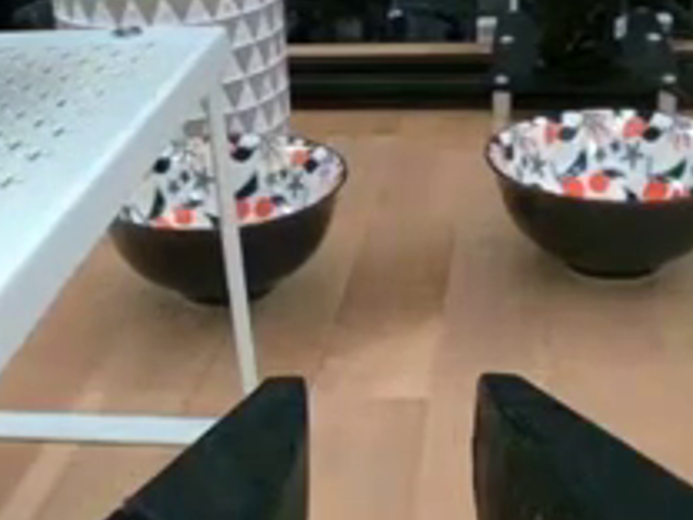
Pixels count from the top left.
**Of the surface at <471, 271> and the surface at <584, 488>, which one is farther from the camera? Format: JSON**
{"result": "surface at <471, 271>"}

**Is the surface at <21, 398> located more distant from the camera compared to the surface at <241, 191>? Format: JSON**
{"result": false}

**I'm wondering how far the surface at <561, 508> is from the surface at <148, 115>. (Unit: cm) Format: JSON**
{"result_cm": 20.8}

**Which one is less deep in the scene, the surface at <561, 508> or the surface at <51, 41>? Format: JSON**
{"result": "surface at <561, 508>"}

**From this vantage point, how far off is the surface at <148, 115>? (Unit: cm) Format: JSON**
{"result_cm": 27.0}

